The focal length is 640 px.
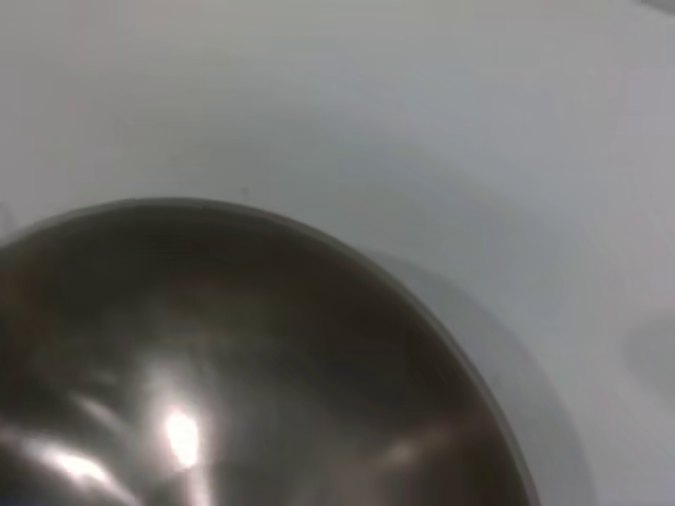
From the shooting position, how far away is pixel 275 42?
0.349 meters

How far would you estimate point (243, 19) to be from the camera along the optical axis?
0.356 metres

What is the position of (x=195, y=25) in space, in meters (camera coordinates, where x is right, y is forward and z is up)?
(-0.083, 0.358, 0.127)

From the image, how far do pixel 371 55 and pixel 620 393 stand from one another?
20.6 cm

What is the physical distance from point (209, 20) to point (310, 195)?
0.124 metres

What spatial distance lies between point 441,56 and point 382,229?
0.102 m

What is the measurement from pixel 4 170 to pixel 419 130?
0.216 m

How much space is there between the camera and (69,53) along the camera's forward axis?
36.0 centimetres

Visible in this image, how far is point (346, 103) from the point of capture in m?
0.332

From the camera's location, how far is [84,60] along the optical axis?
35.7 cm

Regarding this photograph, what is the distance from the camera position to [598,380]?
277 mm

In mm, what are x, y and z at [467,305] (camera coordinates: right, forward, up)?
(56, 292, -23)

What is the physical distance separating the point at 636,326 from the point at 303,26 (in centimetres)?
22.7

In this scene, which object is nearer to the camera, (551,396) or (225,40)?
(551,396)

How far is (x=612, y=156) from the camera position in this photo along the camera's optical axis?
312mm

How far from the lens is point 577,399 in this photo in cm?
27.5

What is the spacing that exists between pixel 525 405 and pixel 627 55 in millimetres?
188

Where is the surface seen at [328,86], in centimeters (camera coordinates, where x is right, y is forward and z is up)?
(-0.8, 33.6, 8.8)

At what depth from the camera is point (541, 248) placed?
299mm

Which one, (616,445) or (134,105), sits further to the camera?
(134,105)
